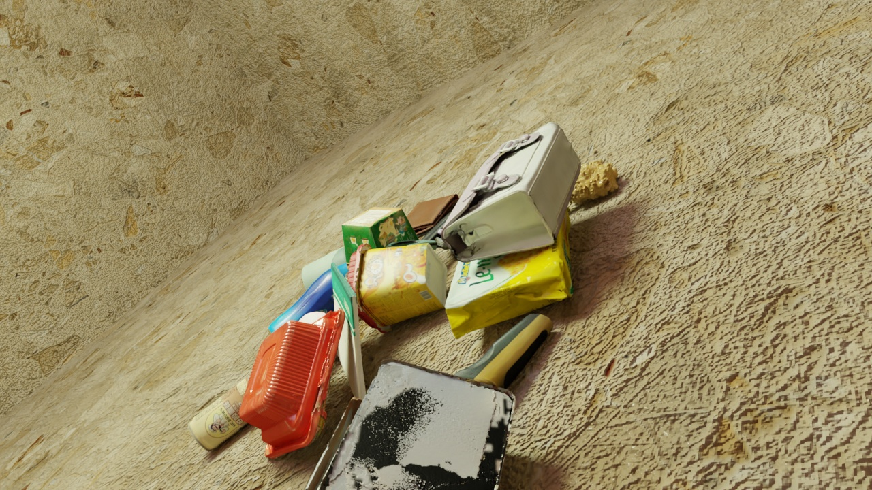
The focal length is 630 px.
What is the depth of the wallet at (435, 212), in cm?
129.5
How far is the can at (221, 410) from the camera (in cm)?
96.3
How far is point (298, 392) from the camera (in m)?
0.779
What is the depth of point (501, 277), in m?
0.789
